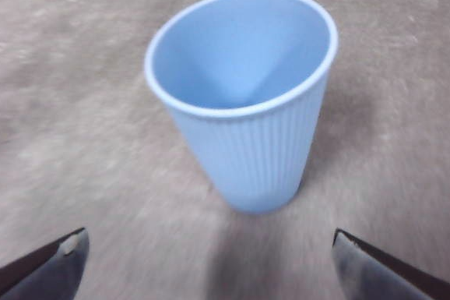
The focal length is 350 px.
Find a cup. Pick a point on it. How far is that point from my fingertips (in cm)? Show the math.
Where the fingertips would meet: pixel (212, 237), depth ≈ 13.4 cm
Cup: pixel (236, 65), depth ≈ 19.2 cm
Forward = object depth - fingertip depth = 19.2 - 13.4 = 5.8 cm
Right of the fingertips ≈ 1.3 cm
Down from the fingertips ≈ -8.3 cm
Straight-line distance = √(forward² + right² + down²) = √(5.8² + 1.3² + (-8.3)²) = 10.2 cm
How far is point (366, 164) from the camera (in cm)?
22.9
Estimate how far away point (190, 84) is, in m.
0.18
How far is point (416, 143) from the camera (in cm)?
23.1
